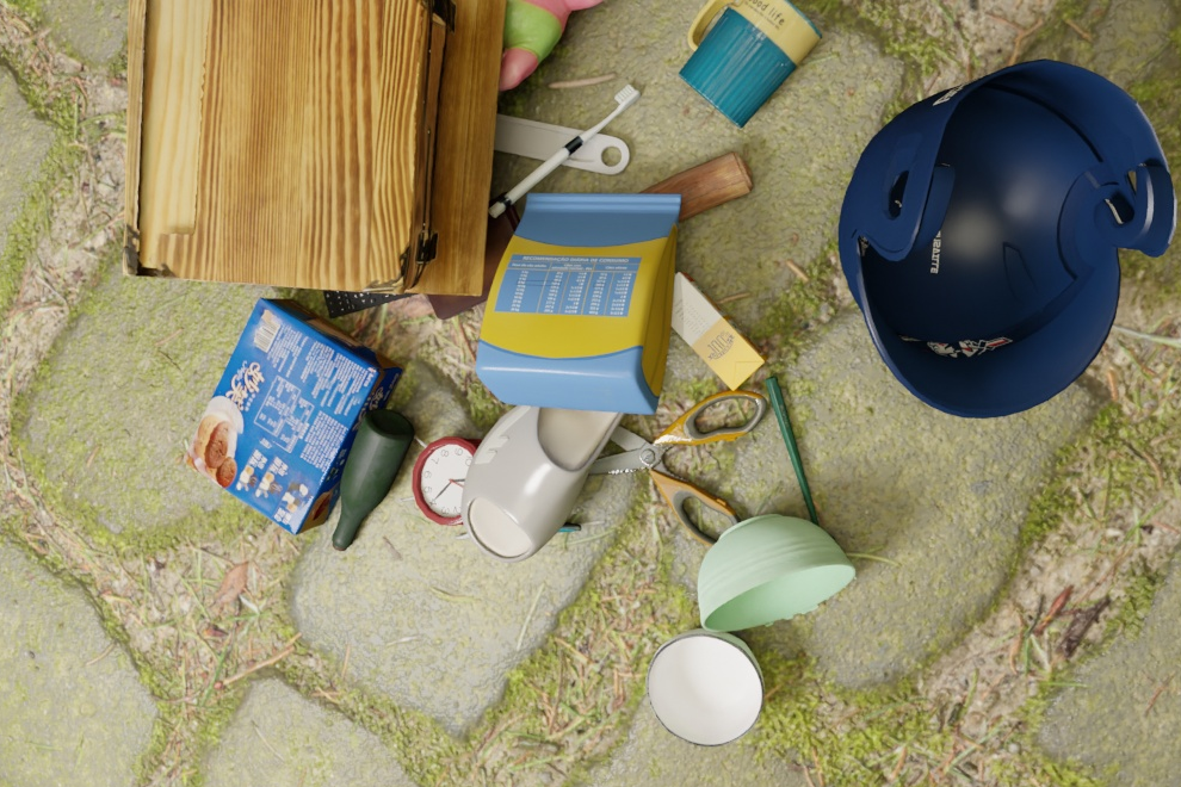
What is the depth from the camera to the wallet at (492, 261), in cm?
107.8
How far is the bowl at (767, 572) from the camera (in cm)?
103.0
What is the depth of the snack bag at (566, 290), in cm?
100.3
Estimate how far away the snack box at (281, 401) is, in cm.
116.3
